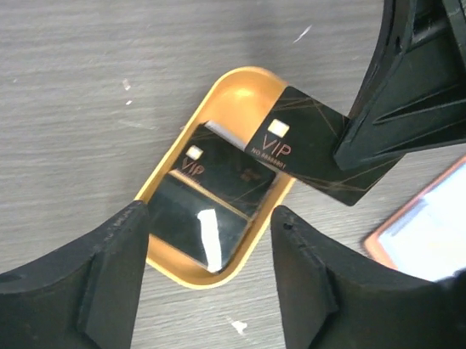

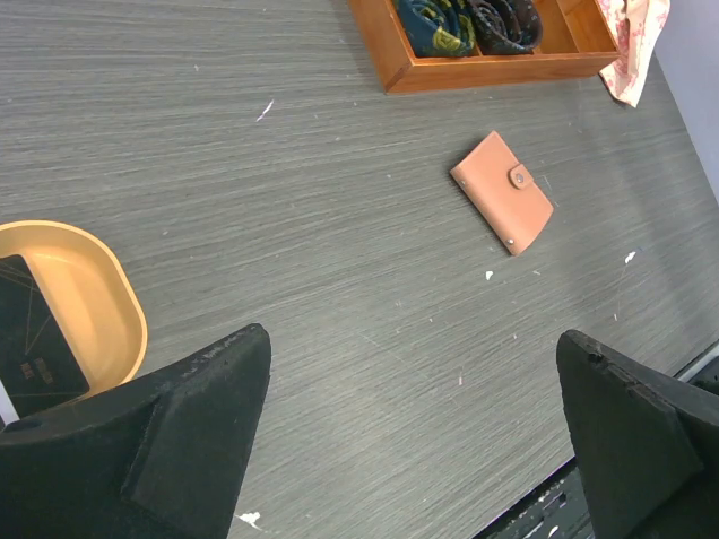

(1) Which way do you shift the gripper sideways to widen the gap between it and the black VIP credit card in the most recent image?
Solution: right
